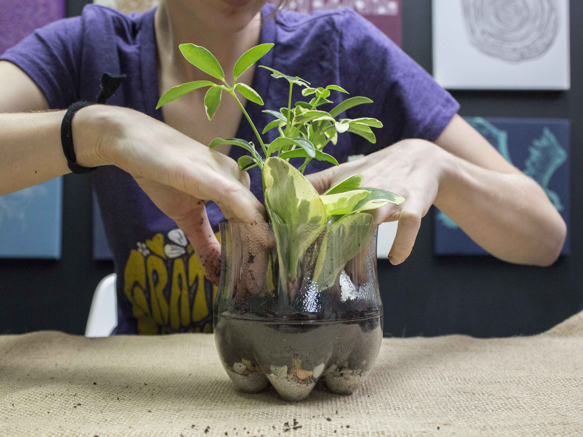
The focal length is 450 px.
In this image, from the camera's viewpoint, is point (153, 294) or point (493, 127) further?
point (493, 127)

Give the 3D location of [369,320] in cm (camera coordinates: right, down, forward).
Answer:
(7, 9, 41)

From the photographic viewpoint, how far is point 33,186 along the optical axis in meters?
1.34

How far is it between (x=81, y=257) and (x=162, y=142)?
4.10ft

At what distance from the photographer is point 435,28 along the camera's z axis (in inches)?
60.6

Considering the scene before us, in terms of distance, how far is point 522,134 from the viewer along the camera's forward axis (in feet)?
5.06

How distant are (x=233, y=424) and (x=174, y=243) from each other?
20.2 inches

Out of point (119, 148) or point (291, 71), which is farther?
point (291, 71)

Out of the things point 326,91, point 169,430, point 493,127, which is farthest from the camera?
point 493,127

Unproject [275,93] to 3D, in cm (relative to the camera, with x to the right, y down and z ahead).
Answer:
(-3, -23, 85)

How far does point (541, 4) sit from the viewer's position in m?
1.56

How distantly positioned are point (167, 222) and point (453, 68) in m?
1.17

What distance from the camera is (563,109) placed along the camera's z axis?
1.60m

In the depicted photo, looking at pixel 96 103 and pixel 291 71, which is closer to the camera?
pixel 96 103

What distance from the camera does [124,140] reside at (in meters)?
0.45

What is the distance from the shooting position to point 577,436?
0.33 m

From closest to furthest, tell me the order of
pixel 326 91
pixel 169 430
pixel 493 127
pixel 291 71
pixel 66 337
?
1. pixel 169 430
2. pixel 326 91
3. pixel 66 337
4. pixel 291 71
5. pixel 493 127

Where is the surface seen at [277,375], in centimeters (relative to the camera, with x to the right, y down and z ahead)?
(-1, 14, 40)

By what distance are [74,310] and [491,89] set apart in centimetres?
161

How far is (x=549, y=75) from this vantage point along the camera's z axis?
5.14 feet

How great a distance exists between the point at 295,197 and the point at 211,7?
418 millimetres

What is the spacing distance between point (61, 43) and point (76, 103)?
0.39m

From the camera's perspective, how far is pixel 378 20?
1530 mm
